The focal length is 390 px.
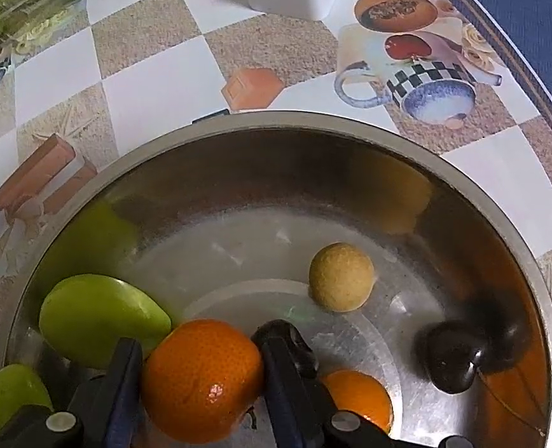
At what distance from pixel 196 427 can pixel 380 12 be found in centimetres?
22.9

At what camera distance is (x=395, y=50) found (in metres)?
0.194

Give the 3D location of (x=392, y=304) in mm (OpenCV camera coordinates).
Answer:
(49, 32, 155)

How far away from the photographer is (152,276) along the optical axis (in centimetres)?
16.8

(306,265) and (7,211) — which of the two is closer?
(306,265)

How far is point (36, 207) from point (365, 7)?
0.743 feet

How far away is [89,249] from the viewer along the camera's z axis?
0.157m

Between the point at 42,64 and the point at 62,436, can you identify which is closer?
the point at 62,436

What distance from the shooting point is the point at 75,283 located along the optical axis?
0.456ft

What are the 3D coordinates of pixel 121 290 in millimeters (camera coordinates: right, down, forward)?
(-60, 26, 143)

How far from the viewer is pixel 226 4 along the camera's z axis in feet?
0.716

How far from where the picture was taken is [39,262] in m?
0.145

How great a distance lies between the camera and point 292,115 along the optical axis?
15.1 centimetres

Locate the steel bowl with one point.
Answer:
(543, 321)

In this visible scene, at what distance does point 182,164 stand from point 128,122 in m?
0.065

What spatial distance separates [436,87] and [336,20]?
2.72 inches

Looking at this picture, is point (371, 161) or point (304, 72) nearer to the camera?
point (371, 161)

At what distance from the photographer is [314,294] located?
149mm
